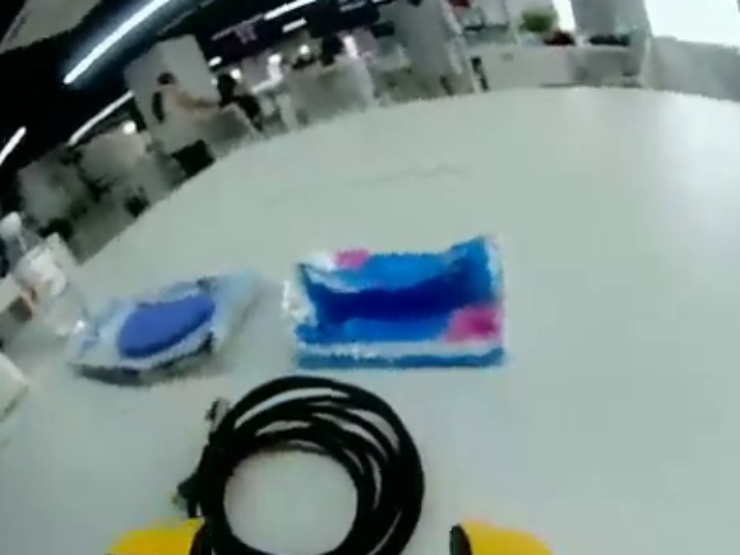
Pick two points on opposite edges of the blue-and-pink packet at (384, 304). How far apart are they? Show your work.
True size: about 13.3 cm
Endpoints: (287, 307), (502, 301)
Size in the image = sqrt((502 - 287)^2 + (307 - 301)^2) = 215 px
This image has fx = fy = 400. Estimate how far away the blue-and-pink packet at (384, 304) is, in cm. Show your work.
Distance = focal length * true size / size in the image = 400 * 13.3 / 215 = 24.7 cm
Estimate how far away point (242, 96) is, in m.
2.62
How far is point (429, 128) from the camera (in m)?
0.59
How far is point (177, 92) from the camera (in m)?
2.69
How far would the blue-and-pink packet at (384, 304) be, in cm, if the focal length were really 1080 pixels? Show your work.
Distance = focal length * true size / size in the image = 1080 * 13.3 / 215 = 66.8 cm
